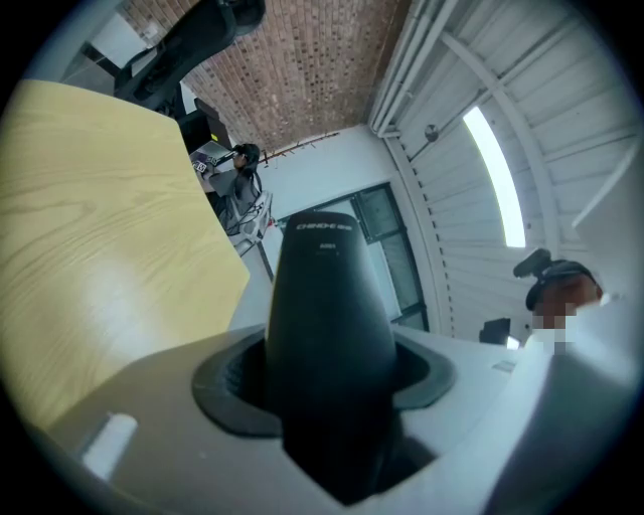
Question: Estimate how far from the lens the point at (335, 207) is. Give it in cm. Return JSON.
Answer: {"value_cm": 253.3}

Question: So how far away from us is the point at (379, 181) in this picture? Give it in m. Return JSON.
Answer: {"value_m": 2.303}

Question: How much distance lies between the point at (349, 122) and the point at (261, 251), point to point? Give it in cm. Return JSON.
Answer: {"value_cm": 258.1}

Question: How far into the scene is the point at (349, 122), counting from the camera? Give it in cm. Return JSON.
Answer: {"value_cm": 203.0}

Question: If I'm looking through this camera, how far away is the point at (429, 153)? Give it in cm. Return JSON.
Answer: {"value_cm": 163.6}

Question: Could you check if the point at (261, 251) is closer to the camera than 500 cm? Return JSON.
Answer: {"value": true}

